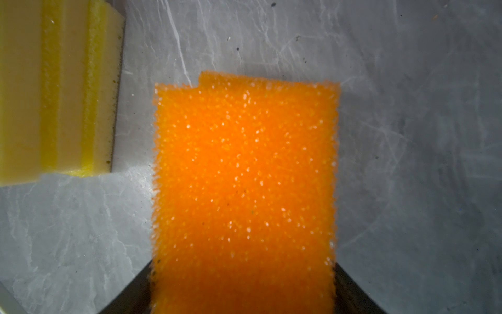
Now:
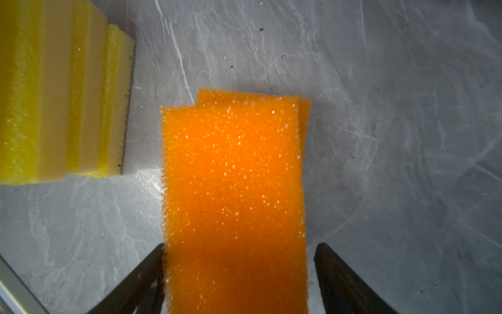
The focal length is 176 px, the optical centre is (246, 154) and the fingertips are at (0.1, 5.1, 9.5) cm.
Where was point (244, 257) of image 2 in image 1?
[254, 283]
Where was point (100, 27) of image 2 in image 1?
out of view
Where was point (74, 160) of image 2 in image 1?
[50, 157]
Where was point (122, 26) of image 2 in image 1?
out of view
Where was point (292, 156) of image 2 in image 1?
[325, 162]
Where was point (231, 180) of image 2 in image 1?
[243, 187]
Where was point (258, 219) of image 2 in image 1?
[275, 238]
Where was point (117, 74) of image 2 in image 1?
[102, 56]
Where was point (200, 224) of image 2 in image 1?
[200, 239]
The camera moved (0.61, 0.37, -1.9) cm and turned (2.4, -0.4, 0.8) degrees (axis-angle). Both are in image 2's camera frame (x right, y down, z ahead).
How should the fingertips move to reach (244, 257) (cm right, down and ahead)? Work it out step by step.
Same point in image 1: (254, 283)
Lens distortion: small
With the camera's turn undone = (254, 283) rotated by (-2.4, 0.4, -0.8) degrees = (257, 295)
Shift in y = 295 - 257 = 38 px
Pixels from centre = 295 - 154 = 141 px
Depth = (focal length · move down - pixels from centre · move ahead) / shift = (176 · 0.37 - 141 · (-1.9)) / 38 = (65.12 - (-267.9)) / 38 = 333.02 / 38 = 8.8 cm
Right of the camera ≈ -0.1 cm
Down from the camera ≈ 4.8 cm
From the fingertips = (right, down, depth) - fingertips = (-0.1, 4.8, 8.8) - (0.1, 5.1, 9.5) = (-0.2, -0.3, -0.7) cm
Between the fingers? yes
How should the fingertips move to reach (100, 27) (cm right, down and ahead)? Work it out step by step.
Same point in image 1: out of view, so can't triangulate
Depth ≈ 13.3 cm
Right of the camera ≈ -11.1 cm
Down from the camera ≈ -9.0 cm
From the fingertips = (right, down, depth) - fingertips = (-11.1, -9.0, 13.3) - (0.1, 5.1, 9.5) = (-11.2, -14.1, 3.8) cm
Between the fingers? no
